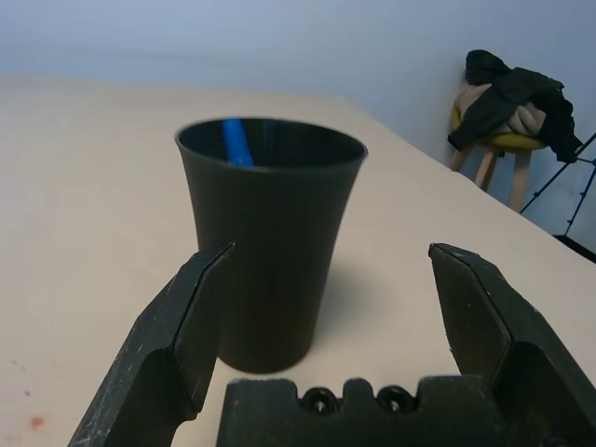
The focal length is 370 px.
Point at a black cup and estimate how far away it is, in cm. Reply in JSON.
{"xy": [277, 207], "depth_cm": 13.6}
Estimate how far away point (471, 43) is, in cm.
139.5
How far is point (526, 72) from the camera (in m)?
1.24
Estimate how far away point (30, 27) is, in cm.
112.8
